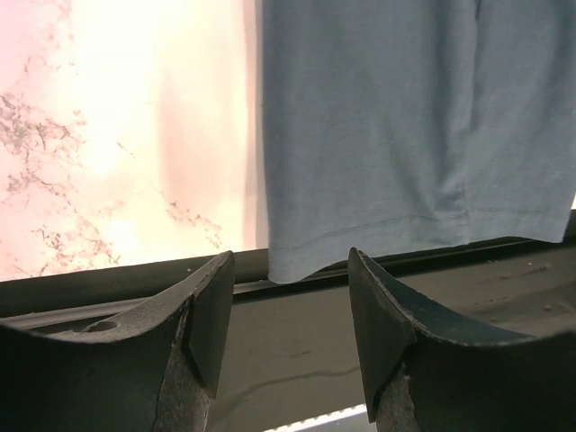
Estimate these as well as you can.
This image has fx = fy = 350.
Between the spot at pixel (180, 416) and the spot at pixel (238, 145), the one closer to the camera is the spot at pixel (180, 416).
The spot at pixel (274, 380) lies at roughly 24.5 cm from the camera.
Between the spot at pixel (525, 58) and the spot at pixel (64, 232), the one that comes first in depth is the spot at pixel (64, 232).
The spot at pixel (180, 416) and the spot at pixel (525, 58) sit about 26.1 cm from each other.
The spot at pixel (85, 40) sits 14.7 cm from the camera.
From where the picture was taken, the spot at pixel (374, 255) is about 23.3 cm away.
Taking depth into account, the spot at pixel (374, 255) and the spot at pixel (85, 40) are 19.3 cm apart.
